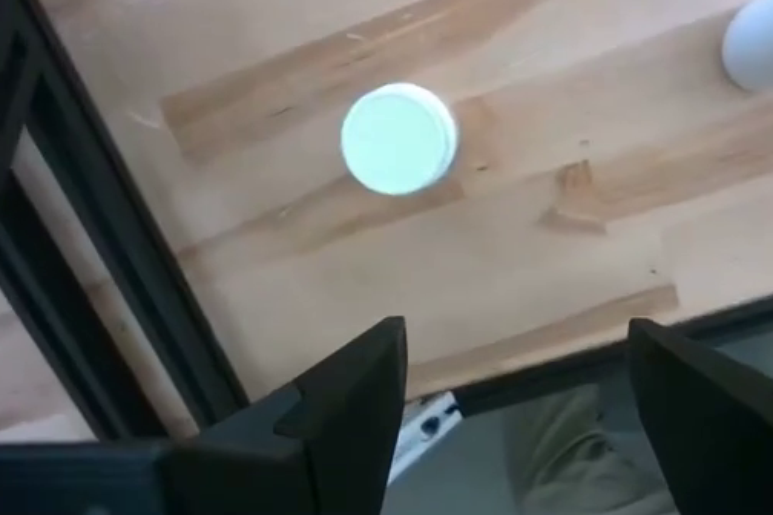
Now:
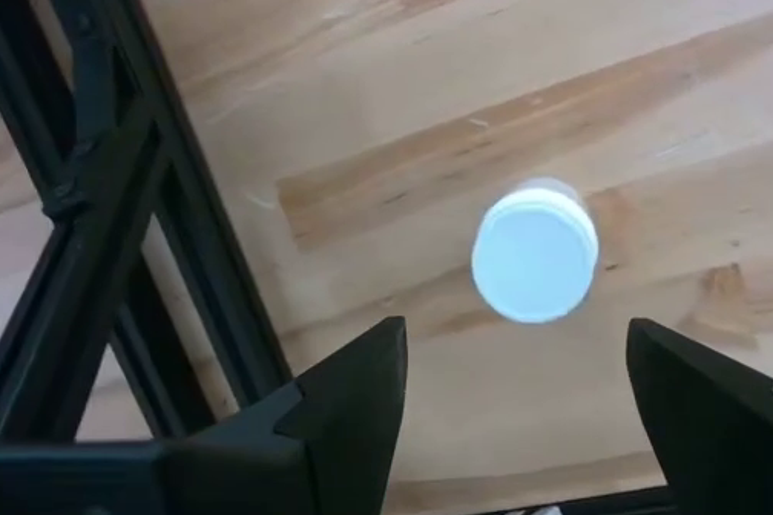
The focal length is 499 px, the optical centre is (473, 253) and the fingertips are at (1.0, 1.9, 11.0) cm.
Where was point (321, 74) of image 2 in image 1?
out of view
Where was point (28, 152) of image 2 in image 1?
out of view
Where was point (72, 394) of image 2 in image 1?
out of view
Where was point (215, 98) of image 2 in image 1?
[86, 12]
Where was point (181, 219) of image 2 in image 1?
[62, 142]
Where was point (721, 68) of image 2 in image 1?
out of view
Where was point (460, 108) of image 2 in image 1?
[338, 22]
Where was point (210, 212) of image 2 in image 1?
[92, 132]
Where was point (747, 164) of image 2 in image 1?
[589, 72]
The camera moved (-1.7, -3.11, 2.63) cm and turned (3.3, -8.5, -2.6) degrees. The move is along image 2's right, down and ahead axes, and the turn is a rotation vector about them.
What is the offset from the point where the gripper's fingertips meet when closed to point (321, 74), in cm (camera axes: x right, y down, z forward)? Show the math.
In image 1: out of view, so can't triangulate
Depth ≈ 20.8 cm
Right of the camera ≈ -6.4 cm
Down from the camera ≈ -7.6 cm
Offset = (right, down, depth) − fingertips = (-6.4, -7.6, 20.8) − (1.0, 1.9, 11.0) = (-7.4, -9.5, 9.8) cm
Between the fingers? no
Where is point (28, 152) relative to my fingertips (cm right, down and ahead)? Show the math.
In image 1: out of view, so can't triangulate
Depth ≈ 22.1 cm
Right of the camera ≈ -20.0 cm
Down from the camera ≈ -4.6 cm
Offset = (right, down, depth) − fingertips = (-20.0, -4.6, 22.1) − (1.0, 1.9, 11.0) = (-21.0, -6.5, 11.1) cm
Between the fingers? no
